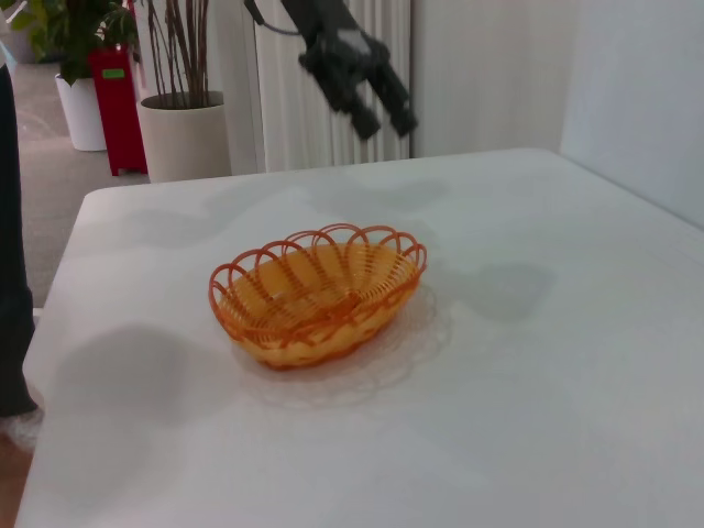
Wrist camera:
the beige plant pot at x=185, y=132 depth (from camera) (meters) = 2.26
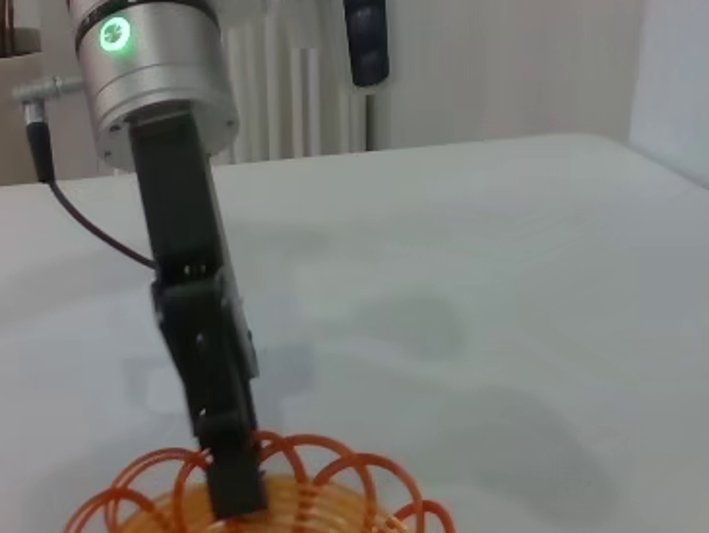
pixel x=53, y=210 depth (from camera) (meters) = 0.76
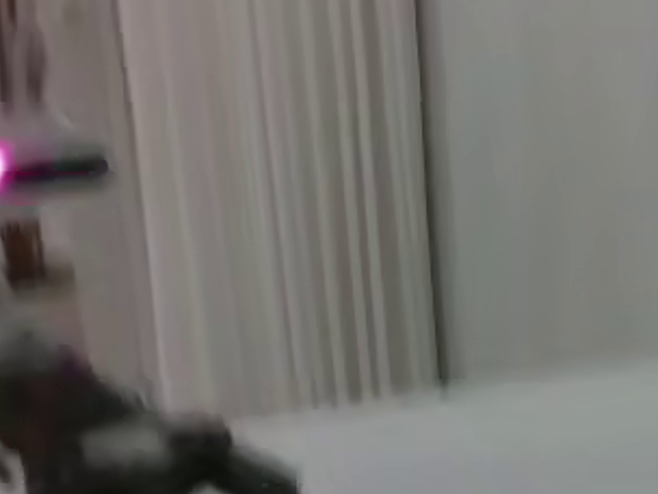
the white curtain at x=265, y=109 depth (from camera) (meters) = 1.82
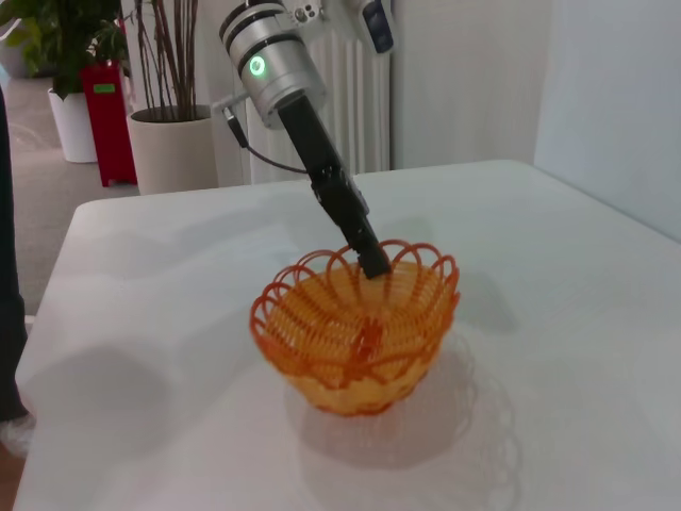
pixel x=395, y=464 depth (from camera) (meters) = 0.36
